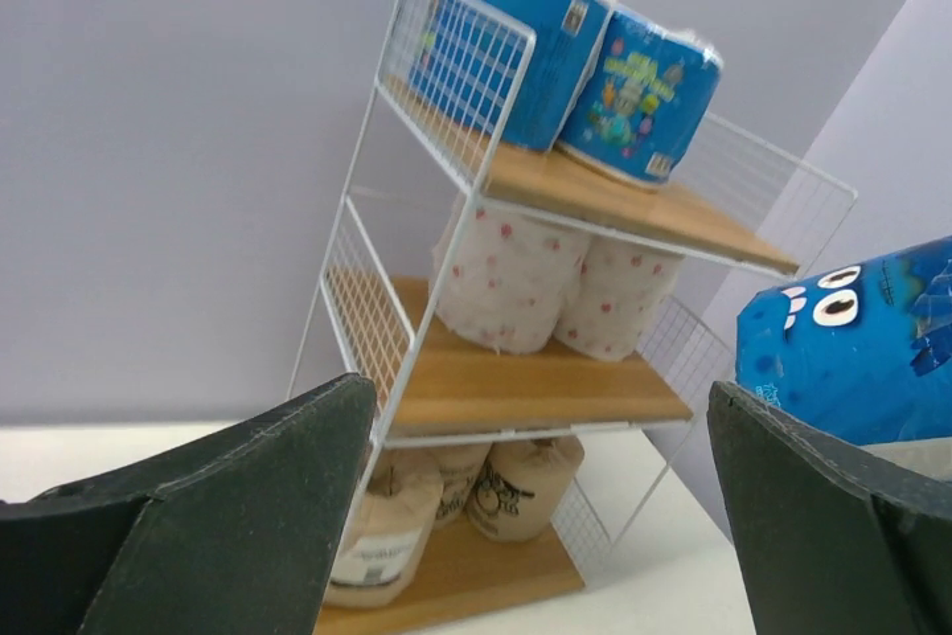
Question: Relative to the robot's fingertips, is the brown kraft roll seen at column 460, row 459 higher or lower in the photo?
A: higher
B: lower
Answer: B: lower

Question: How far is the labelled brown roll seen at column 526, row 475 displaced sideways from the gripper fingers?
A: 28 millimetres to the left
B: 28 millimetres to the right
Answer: A: 28 millimetres to the left

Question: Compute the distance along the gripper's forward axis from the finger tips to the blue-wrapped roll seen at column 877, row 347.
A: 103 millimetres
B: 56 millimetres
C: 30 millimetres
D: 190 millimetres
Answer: B: 56 millimetres

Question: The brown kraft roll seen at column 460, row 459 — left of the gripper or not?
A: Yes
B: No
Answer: A: Yes

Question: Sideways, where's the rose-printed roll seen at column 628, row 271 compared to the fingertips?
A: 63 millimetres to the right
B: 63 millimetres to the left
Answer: A: 63 millimetres to the right

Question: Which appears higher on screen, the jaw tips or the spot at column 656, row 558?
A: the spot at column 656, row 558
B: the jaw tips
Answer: B: the jaw tips

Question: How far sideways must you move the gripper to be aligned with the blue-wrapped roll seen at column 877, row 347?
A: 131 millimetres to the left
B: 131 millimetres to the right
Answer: B: 131 millimetres to the right

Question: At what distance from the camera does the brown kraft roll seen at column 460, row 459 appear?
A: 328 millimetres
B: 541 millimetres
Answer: B: 541 millimetres

